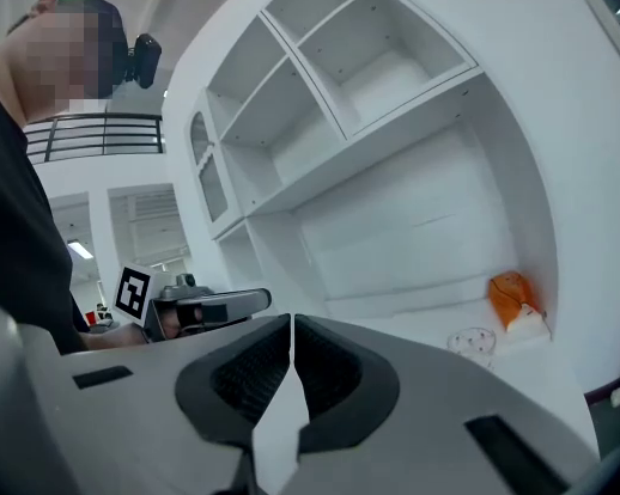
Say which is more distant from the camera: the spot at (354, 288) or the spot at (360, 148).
the spot at (354, 288)
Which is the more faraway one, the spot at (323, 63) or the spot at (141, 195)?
the spot at (141, 195)
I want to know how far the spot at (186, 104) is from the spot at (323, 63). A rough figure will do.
about 67 inches
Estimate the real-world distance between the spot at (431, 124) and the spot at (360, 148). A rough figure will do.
about 8 inches
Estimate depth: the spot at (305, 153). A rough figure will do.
about 25 inches
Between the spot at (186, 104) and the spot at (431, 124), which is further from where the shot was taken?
the spot at (186, 104)
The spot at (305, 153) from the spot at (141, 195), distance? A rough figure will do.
about 91 inches
